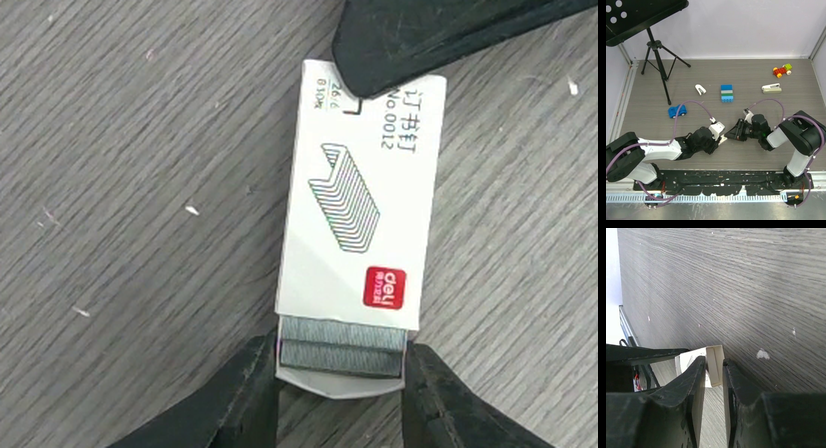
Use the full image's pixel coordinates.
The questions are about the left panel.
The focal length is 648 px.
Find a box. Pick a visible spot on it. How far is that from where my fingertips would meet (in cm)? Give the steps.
Where the fingertips would meet: pixel (333, 357), depth ≈ 14.9 cm
Box: pixel (357, 216), depth ≈ 13.6 cm
Forward = object depth - fingertip depth = 13.6 - 14.9 = -1.3 cm
Right of the fingertips ≈ 0.5 cm
Down from the fingertips ≈ -3.1 cm
Total distance = sqrt(forward^2 + right^2 + down^2) = sqrt((-1.3)^2 + 0.5^2 + (-3.1)^2) = 3.4 cm
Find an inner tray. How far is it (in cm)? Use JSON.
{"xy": [343, 386], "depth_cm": 13.8}
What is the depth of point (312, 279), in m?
0.136
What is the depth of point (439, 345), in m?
0.155
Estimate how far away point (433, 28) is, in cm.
12.1
